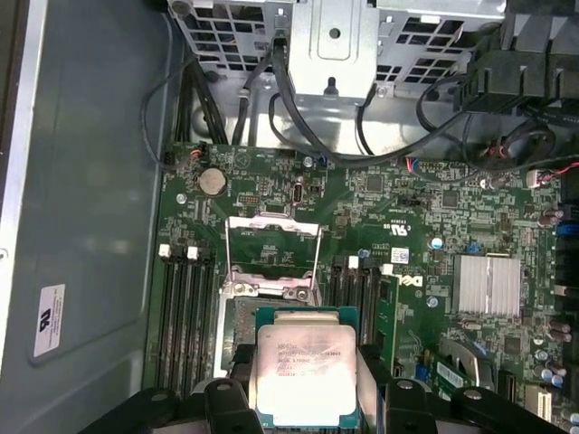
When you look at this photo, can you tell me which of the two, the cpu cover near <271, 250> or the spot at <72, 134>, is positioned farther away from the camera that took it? The cpu cover near <271, 250>
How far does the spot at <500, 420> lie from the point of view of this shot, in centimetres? 9 cm
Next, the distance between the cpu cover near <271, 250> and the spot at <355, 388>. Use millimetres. 136 mm
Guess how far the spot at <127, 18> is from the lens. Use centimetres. 21 cm
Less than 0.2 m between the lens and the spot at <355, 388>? Yes
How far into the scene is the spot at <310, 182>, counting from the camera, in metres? 0.27 m
